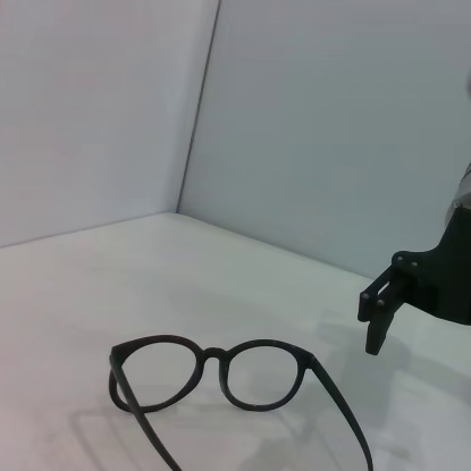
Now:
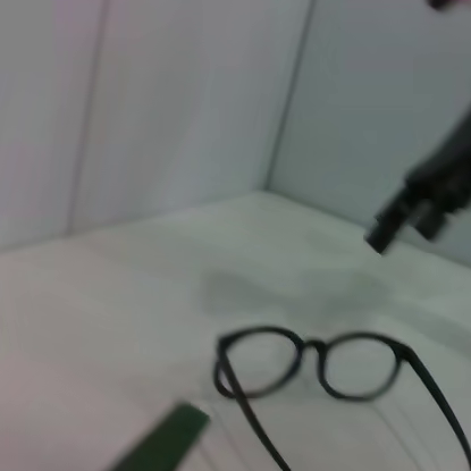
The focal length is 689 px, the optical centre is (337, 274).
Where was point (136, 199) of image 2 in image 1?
[37, 220]
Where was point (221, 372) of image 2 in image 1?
[118, 385]
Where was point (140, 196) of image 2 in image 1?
[41, 218]
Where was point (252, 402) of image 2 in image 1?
[150, 414]
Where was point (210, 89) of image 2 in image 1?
[114, 110]
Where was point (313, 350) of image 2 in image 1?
[215, 360]
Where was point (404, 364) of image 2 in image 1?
[307, 372]
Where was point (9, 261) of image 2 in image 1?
out of view
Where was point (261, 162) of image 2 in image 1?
[172, 185]
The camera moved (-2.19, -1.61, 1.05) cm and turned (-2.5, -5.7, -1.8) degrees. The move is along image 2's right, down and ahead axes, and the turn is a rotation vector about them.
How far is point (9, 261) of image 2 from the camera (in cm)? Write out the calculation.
Match in image 1: out of view, so can't triangulate
Depth ≈ 55.4 cm
